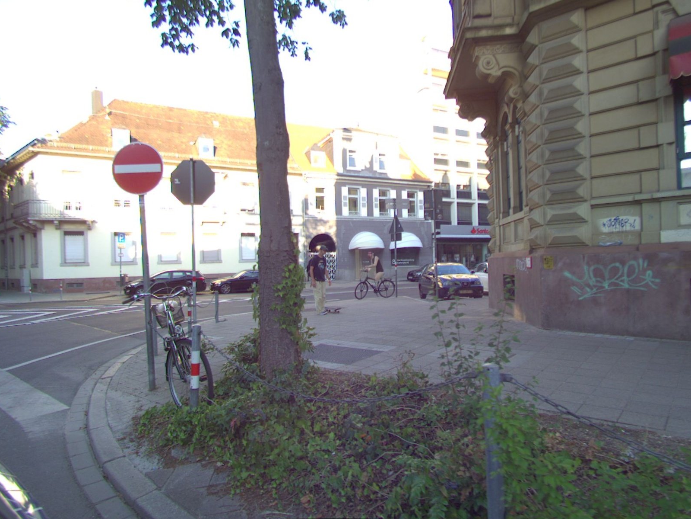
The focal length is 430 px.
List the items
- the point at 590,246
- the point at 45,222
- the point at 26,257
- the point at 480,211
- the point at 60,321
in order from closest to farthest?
the point at 590,246
the point at 60,321
the point at 45,222
the point at 26,257
the point at 480,211

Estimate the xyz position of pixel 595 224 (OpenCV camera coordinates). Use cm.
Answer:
(383, -52, 664)

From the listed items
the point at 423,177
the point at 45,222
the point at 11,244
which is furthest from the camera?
the point at 423,177

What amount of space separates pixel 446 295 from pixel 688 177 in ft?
30.6

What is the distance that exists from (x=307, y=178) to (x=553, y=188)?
2770 cm

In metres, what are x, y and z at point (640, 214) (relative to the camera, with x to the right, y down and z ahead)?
(4.30, -0.64, 6.32)

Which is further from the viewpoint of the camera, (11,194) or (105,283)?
(11,194)

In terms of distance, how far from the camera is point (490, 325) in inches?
296

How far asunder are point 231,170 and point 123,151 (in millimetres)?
26904

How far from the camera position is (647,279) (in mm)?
6102

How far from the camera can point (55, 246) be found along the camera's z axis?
25713 mm

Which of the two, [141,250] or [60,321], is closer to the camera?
[60,321]

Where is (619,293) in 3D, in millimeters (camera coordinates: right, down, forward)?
(3979, 472, 6302)

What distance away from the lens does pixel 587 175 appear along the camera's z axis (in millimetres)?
6615

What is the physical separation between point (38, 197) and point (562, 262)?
29301 mm

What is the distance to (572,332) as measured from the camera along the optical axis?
664 centimetres

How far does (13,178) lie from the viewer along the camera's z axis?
2936cm

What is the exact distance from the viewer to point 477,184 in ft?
137

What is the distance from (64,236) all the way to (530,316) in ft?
90.0

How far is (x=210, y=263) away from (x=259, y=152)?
27238 mm

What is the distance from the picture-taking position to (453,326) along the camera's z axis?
7747 millimetres

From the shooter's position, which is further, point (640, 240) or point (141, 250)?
point (141, 250)

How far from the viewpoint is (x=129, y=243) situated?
27.7 meters
